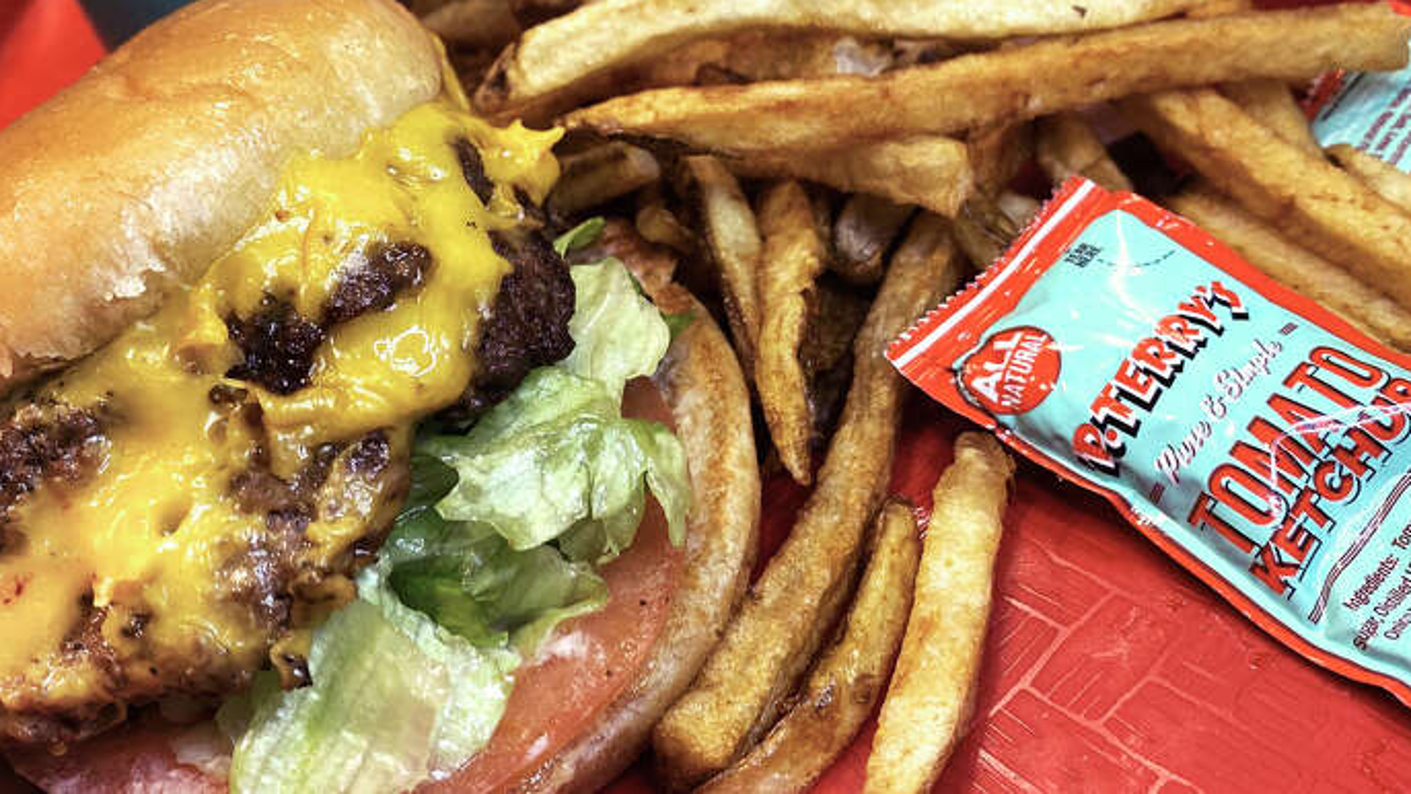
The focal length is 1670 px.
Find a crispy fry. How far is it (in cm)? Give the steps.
Location: (1010, 79)
Edges: (566, 122), (1405, 29)
Size in the image = √((1405 − 566)² + (122 − 29)²) = 844 px
Real size ≈ 10.7 cm
Distance = focal length × real size ÷ size in the image = 1670 × 10.7 ÷ 844 = 21.2 cm
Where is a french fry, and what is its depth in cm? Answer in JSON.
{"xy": [864, 7], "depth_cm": 21.6}
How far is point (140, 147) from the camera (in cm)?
18.0
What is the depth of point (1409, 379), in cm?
19.4
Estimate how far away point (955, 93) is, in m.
0.210
